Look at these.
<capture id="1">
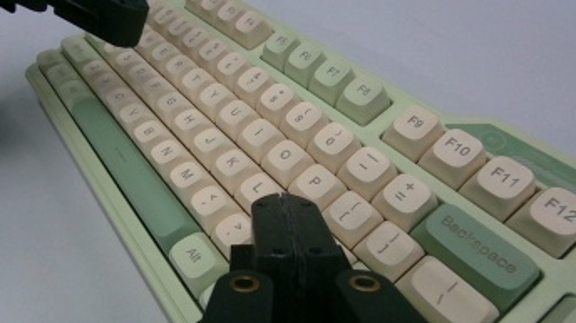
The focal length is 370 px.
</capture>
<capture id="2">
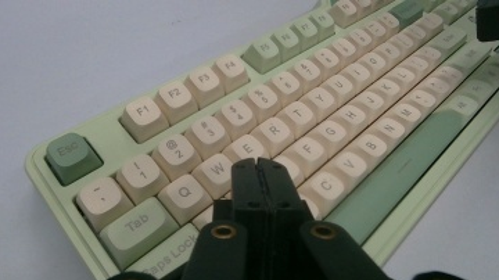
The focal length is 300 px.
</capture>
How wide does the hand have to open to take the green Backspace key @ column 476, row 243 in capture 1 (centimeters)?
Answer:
about 1.8 centimeters
